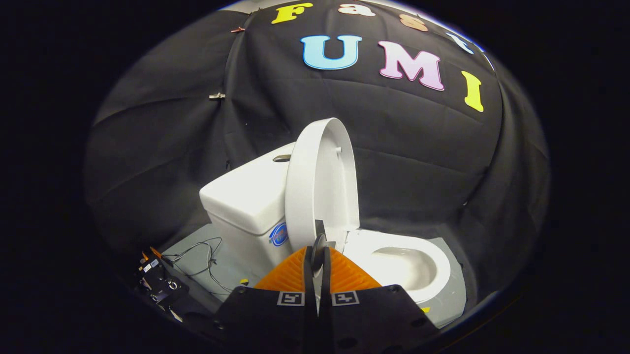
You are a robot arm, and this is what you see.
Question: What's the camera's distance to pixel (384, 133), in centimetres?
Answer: around 68.2 centimetres

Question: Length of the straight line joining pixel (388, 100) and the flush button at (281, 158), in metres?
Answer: around 0.628 metres

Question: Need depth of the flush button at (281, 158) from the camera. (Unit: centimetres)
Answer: around 27.5 centimetres

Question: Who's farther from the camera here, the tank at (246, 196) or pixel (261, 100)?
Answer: pixel (261, 100)

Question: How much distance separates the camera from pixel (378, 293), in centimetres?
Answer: around 6.2 centimetres

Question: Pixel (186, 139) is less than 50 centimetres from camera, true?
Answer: no

